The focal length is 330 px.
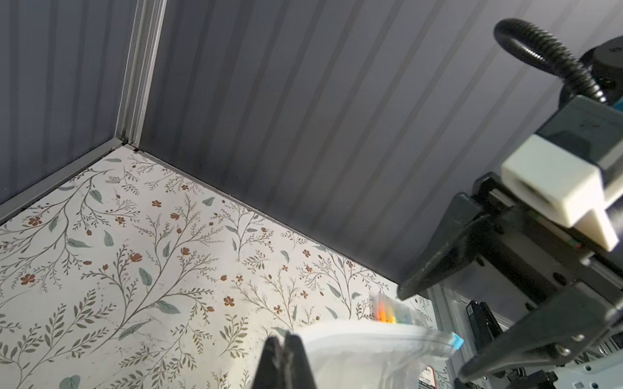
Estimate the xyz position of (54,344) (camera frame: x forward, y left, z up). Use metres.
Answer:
(0.352, 0.285, -0.155)

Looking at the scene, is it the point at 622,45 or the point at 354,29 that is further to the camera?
the point at 354,29

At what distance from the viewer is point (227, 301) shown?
1.627 ft

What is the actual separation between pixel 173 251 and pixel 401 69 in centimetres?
47.4

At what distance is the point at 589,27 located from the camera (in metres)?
0.515

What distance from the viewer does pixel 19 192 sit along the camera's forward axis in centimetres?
47.7

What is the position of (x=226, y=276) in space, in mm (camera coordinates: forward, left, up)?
(525, 138, -120)

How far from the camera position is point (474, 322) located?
0.719 metres

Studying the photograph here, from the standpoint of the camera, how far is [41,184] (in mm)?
498

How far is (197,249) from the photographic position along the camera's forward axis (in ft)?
1.759

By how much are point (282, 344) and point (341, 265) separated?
0.597 metres

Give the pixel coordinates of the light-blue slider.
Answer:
[457,340]

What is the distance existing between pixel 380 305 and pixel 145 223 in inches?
16.96

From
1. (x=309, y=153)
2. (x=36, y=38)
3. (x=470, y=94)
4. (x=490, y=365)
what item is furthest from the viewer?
(x=309, y=153)

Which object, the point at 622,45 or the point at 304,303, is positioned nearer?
the point at 622,45

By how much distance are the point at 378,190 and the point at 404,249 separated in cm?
15.0

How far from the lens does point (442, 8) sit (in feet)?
1.712

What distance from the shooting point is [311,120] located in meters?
0.636
